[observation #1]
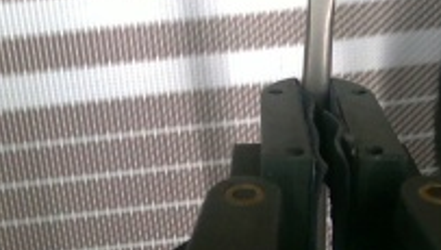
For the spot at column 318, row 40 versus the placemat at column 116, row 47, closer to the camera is the spot at column 318, row 40.
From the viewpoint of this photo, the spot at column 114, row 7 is 5.9 inches away.
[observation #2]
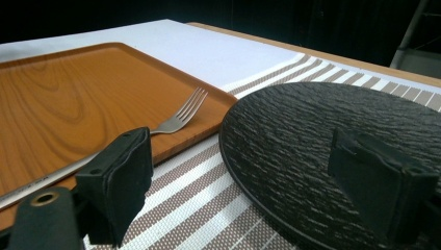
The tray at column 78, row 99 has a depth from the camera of 11.4 inches.
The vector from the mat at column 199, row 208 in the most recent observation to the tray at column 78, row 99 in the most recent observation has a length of 9.1 inches.
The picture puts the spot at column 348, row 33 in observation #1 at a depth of 5.9 inches.
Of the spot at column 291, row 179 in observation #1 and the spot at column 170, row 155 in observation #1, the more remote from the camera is the spot at column 170, row 155 in observation #1.
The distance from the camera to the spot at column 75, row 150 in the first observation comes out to 6.4 inches.
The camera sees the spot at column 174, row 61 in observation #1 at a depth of 6.0 inches.
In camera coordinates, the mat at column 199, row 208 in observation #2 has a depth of 6.2 inches.
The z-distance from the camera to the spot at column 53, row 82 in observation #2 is 13.0 inches.
